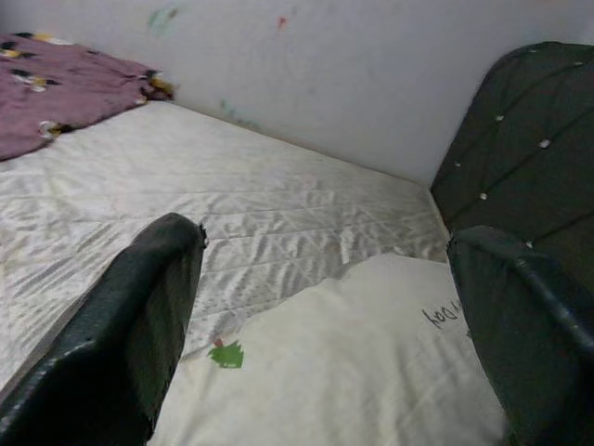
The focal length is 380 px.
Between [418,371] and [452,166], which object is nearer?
[418,371]

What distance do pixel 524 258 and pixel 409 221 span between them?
1070mm

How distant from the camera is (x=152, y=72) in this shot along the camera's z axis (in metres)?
1.375

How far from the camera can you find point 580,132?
0.697 m

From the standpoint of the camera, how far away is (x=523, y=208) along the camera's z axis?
0.784m

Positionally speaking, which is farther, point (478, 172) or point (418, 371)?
point (478, 172)

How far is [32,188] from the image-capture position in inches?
29.77

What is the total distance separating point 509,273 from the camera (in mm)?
74

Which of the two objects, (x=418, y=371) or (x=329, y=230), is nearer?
(x=418, y=371)

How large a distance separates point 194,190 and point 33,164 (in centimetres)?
34.3

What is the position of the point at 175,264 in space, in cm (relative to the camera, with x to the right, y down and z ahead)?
(-2.5, 0.9, 7.8)

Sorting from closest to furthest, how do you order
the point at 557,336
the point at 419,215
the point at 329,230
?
the point at 557,336, the point at 329,230, the point at 419,215

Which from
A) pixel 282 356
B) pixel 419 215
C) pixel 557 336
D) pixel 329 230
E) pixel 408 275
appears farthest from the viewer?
pixel 419 215

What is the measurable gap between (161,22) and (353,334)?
133.5 cm

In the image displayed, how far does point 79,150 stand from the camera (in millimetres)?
926

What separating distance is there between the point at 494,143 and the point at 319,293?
0.765m

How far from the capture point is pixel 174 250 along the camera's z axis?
7.9cm

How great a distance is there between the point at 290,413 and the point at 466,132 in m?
1.123

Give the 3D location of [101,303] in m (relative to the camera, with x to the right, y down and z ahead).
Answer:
(-0.031, 0.013, 0.060)

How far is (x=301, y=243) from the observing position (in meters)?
0.853

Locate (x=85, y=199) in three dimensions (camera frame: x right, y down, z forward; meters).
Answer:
(-0.432, -0.043, 0.771)

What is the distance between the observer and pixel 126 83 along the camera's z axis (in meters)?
1.324

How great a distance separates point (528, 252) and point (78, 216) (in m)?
0.793
